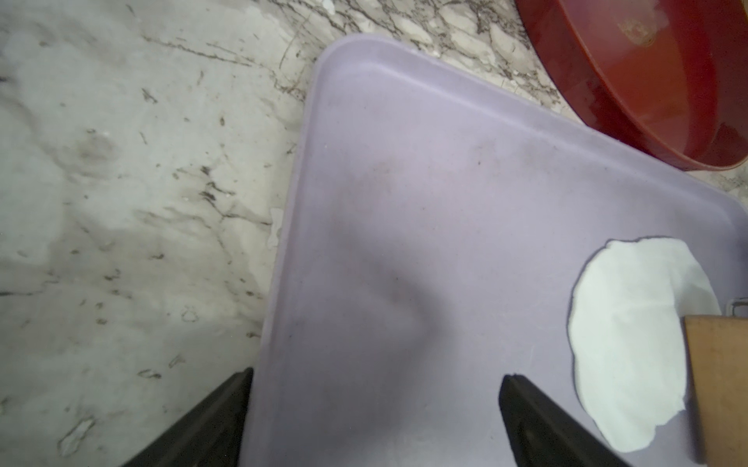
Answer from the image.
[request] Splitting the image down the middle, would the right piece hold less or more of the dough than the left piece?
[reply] More
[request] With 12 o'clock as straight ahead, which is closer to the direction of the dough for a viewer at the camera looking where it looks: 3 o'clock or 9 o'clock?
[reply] 3 o'clock
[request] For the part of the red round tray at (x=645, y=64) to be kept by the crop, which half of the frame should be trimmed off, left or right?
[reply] Left
